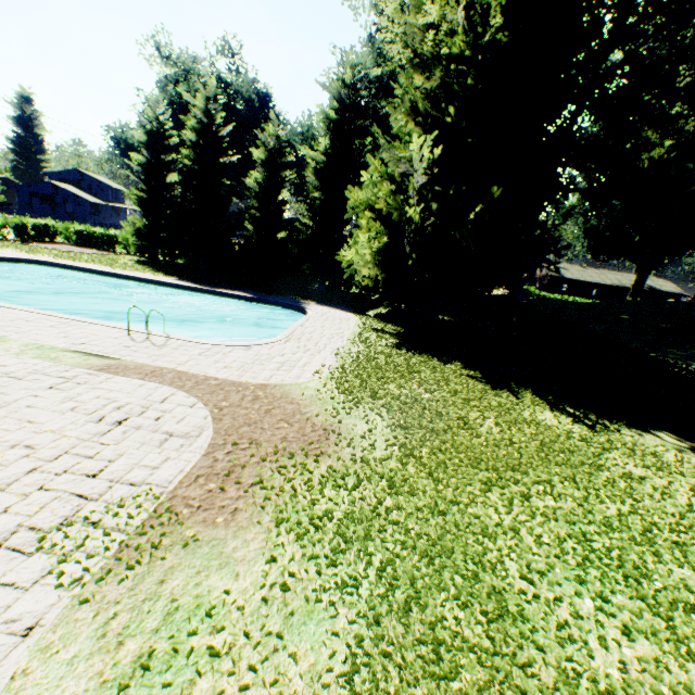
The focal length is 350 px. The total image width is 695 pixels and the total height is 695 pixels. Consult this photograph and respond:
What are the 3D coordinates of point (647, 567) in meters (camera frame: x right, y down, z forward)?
(4.47, 3.27, 5.17)

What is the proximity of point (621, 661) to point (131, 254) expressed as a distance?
3927 centimetres

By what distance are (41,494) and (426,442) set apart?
6.58 meters

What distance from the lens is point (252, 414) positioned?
25.6ft

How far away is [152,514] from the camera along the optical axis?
4750 millimetres

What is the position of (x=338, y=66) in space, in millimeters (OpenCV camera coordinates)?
(-722, -21962, 27188)

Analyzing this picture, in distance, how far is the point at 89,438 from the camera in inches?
241

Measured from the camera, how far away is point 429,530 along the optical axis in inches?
208

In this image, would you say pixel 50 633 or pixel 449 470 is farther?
pixel 449 470

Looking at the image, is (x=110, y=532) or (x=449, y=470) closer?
(x=110, y=532)

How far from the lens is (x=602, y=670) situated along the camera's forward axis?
375cm

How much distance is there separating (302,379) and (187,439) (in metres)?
4.09

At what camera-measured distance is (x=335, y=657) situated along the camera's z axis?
3473 mm

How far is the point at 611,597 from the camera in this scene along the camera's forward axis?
4.65 meters

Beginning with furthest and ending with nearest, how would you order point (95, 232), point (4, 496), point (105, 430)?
point (95, 232)
point (105, 430)
point (4, 496)

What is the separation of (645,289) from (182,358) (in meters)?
68.3

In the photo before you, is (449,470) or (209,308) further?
(209,308)

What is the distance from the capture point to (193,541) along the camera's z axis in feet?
14.7

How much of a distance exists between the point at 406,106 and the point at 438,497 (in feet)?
54.4

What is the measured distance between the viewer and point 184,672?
3.17 m

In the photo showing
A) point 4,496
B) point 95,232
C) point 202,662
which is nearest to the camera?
point 202,662

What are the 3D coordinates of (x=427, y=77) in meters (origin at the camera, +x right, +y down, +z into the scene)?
(3.80, -12.85, 16.55)

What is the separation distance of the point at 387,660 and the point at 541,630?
1.98 metres
